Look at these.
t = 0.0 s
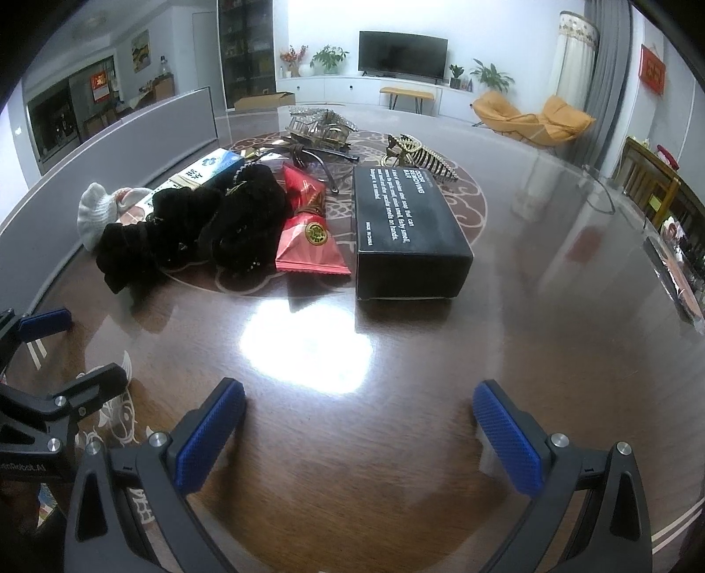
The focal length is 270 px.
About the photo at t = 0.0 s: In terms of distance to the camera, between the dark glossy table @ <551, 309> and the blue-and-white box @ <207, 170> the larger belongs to the blue-and-white box.
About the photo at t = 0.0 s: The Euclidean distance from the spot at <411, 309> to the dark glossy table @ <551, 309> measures 0.112 m.
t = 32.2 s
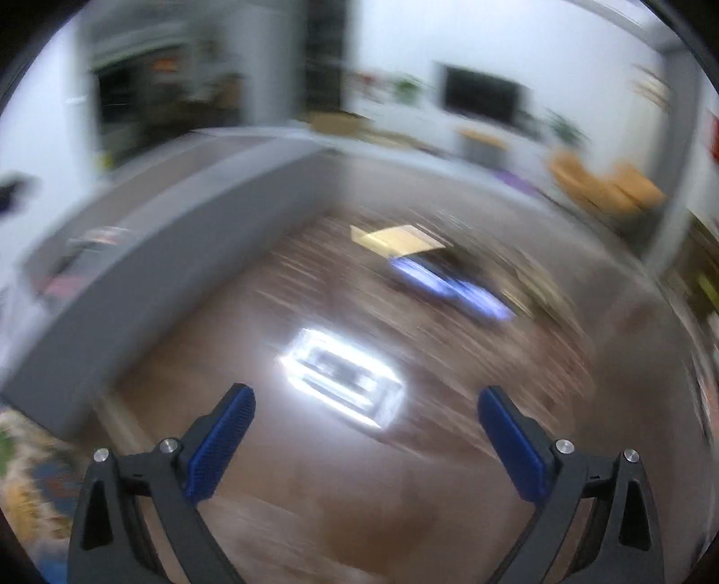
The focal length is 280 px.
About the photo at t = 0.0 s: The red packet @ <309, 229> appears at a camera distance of 0.174 m.
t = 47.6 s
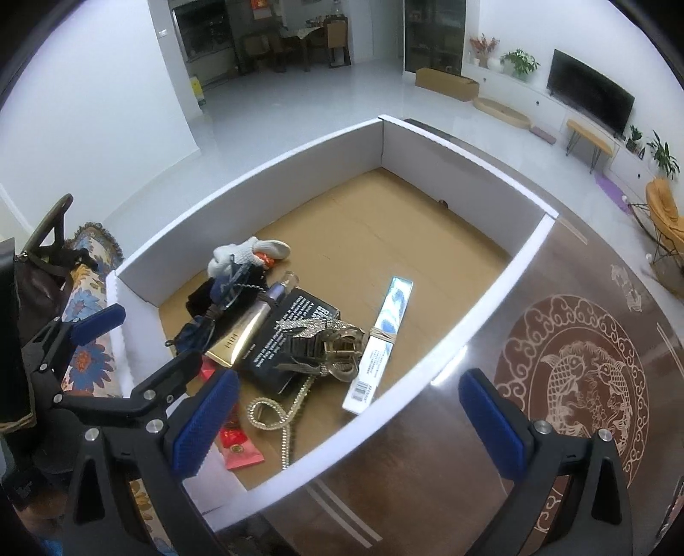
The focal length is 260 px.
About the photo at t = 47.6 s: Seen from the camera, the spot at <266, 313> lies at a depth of 0.296 m.
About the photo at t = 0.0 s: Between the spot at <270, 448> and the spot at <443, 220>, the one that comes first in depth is the spot at <270, 448>.
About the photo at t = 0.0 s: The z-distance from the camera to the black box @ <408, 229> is 0.145 m.
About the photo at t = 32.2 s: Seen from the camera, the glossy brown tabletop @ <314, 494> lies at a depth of 0.156 m.
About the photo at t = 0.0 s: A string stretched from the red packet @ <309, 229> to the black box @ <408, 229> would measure 0.067 m.
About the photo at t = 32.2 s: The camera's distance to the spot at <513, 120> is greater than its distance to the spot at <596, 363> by 1.843 m.
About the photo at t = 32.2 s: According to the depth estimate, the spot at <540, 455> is 0.065 m from the camera.
